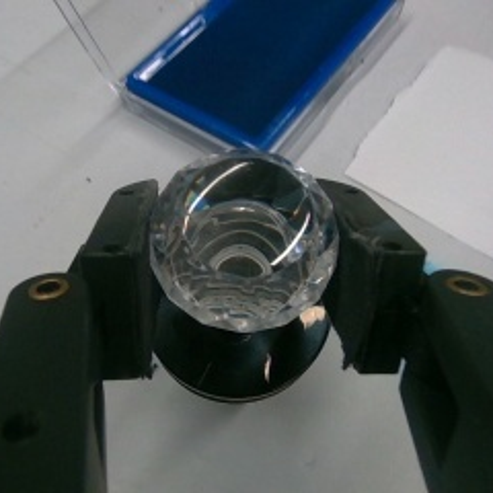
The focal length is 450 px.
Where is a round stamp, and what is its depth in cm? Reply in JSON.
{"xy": [245, 241], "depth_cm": 10.1}
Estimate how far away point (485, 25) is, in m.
0.238
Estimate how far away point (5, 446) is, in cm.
4.9
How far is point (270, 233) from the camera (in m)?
0.101
